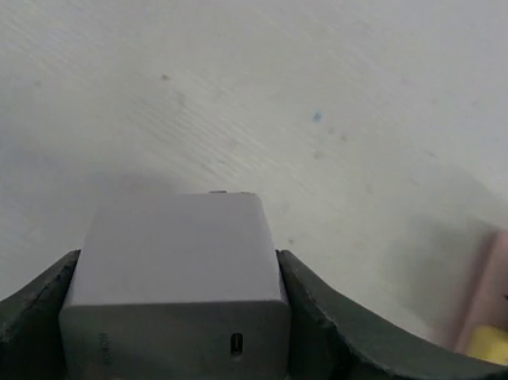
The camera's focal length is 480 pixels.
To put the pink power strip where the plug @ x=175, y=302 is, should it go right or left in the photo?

Left.

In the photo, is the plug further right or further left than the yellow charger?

Left.

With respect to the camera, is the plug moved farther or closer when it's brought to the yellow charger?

Farther.

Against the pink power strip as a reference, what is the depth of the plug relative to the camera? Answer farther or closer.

Closer.

